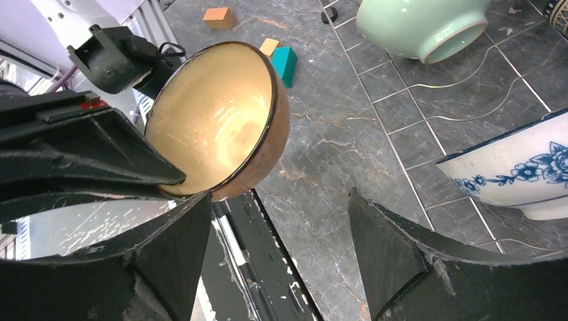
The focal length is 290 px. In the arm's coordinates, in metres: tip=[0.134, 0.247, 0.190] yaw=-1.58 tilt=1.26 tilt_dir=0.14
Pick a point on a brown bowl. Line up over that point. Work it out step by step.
Brown bowl: at (218, 127)
Spot straight below the gripper: (356, 229)
Error right in the image ≈ -0.093 m
Error up in the image ≈ 0.084 m
Image right, in the arm's axes = (cos(yaw), sin(yaw)) = (cos(-1.58), sin(-1.58)) = (-0.009, -1.000)
Image up, in the arm's axes = (-sin(yaw), cos(yaw)) = (1.000, -0.009)
Move = error right × image right + error up × image up = -0.093 × (-0.009, -1.000) + 0.084 × (1.000, -0.009) = (0.085, 0.092) m
Target = tip + move = (0.134, 0.247) + (0.085, 0.092) = (0.219, 0.339) m
Length of the move = √(0.085² + 0.092²) = 0.125 m
Lined up before the move (within 0.02 m)? 0.125 ≥ 0.02, so no
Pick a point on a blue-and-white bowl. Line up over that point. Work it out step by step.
Blue-and-white bowl: at (510, 170)
Spot straight below the gripper: (356, 229)
Error right in the image ≈ 0.112 m
Error up in the image ≈ 0.014 m
Image right, in the arm's axes = (cos(yaw), sin(yaw)) = (cos(-1.58), sin(-1.58)) = (-0.009, -1.000)
Image up, in the arm's axes = (-sin(yaw), cos(yaw)) = (1.000, -0.009)
Move = error right × image right + error up × image up = 0.112 × (-0.009, -1.000) + 0.014 × (1.000, -0.009) = (0.013, -0.112) m
Target = tip + move = (0.134, 0.247) + (0.013, -0.112) = (0.147, 0.135) m
Length of the move = √(0.013² + (-0.112)²) = 0.113 m
Lined up before the move (within 0.02 m)? 0.113 ≥ 0.02, so no
